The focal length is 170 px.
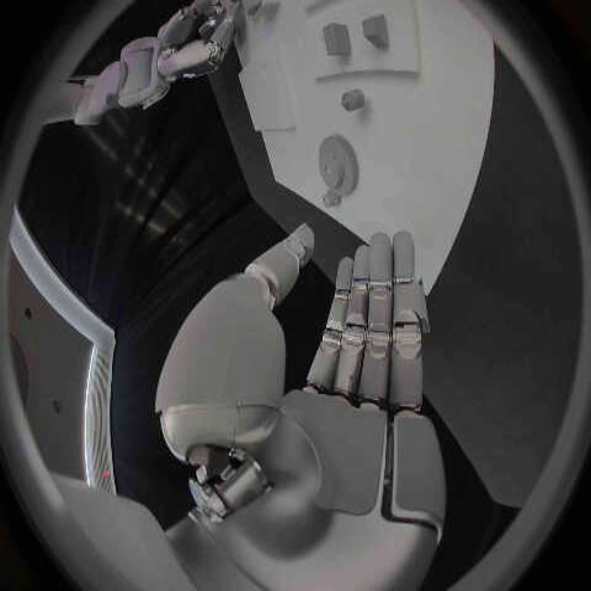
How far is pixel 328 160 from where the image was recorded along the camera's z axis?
0.546ft

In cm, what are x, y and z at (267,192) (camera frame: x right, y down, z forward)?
(-10.1, -28.1, 51.6)

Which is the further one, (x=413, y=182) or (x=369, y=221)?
(x=369, y=221)

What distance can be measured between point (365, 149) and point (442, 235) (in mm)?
95

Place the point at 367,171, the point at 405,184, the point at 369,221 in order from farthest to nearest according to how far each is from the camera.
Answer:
1. the point at 369,221
2. the point at 367,171
3. the point at 405,184

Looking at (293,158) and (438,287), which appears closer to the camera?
(438,287)

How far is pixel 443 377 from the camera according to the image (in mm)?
192

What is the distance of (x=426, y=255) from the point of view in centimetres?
13.1

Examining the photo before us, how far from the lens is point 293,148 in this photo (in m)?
0.245

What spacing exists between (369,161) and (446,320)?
0.545 feet

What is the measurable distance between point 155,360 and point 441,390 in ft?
4.700

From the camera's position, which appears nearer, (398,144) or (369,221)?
(398,144)

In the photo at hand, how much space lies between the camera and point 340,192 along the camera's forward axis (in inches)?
7.28

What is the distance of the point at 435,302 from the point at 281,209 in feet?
1.489

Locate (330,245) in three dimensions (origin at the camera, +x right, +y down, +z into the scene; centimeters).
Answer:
(6.7, -8.5, 33.3)

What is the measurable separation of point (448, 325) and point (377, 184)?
0.506 feet

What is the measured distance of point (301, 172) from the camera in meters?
0.272

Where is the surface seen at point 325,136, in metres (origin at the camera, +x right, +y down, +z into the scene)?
(0.033, -0.155, 0.165)

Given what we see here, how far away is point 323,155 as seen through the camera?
0.556ft

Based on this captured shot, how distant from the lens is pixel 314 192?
26.7 cm

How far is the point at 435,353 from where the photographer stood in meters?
0.193

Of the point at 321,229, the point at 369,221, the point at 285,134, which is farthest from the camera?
the point at 321,229

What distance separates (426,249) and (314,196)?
0.205 meters
